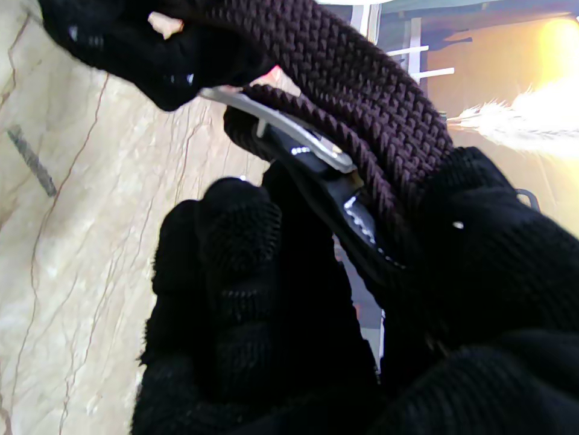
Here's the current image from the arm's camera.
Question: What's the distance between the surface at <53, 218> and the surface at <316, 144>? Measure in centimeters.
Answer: 24.6 cm

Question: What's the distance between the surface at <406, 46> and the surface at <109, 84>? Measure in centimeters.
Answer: 78.1 cm

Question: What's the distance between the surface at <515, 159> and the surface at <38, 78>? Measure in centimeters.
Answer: 61.2 cm

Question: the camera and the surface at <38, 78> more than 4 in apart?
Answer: yep

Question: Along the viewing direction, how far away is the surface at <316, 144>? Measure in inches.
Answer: 3.6 in

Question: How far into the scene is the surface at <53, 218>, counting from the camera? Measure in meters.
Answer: 0.260 m

